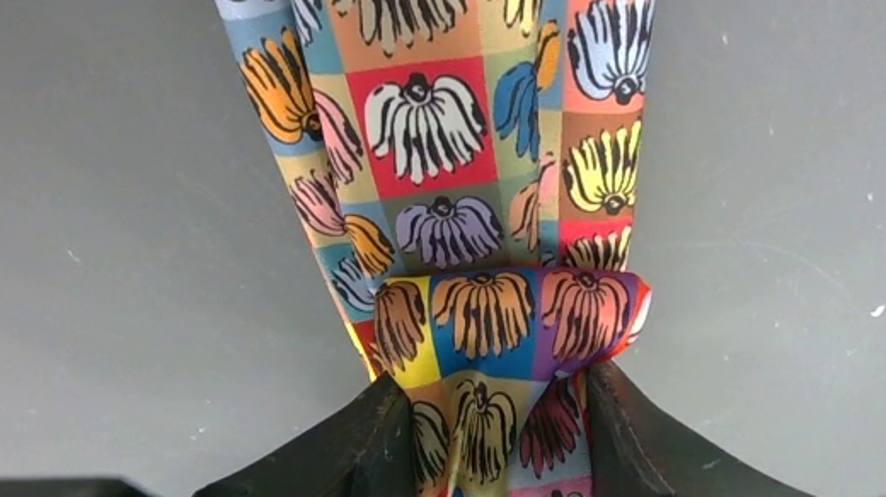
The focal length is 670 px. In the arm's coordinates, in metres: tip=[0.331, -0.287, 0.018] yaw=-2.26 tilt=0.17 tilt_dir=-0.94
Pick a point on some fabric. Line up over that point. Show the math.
Fabric: pixel (442, 28)
Spot straight below the gripper: (505, 365)
Gap right in the image ≈ -0.007 m
Gap up in the image ≈ 0.081 m
Image right, in the arm's axes = (cos(yaw), sin(yaw)) = (cos(-2.26), sin(-2.26)) = (-0.636, -0.772)
Image up, in the arm's axes = (-sin(yaw), cos(yaw)) = (0.772, -0.636)
Move = gap right × image right + gap up × image up = -0.007 × (-0.636, -0.772) + 0.081 × (0.772, -0.636) = (0.067, -0.046) m
Target = tip + move = (0.331, -0.287) + (0.067, -0.046) = (0.398, -0.333) m
Length of the move = √(0.067² + (-0.046)²) = 0.081 m
Lined up to begin with (within 0.02 m)? 0.081 ≥ 0.02, so no
